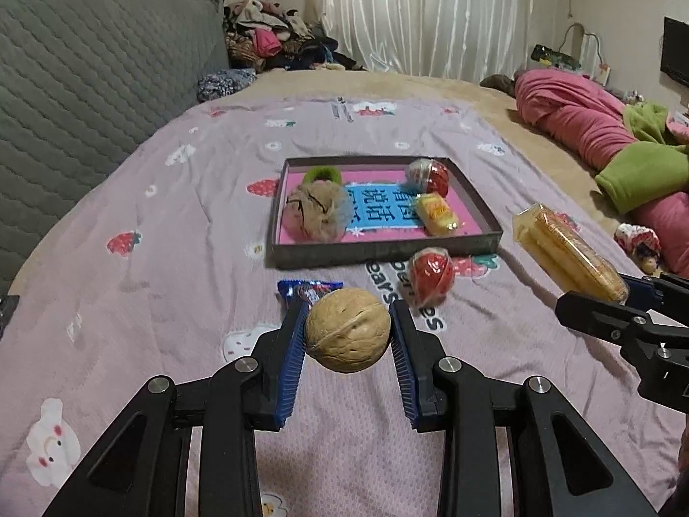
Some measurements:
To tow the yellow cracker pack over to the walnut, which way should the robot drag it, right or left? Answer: left
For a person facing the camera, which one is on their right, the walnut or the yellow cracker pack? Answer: the walnut
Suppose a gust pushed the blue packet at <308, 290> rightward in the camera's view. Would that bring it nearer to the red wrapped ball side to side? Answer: yes
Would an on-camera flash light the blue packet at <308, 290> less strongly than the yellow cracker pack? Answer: yes
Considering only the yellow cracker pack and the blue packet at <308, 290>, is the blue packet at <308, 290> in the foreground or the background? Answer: the background
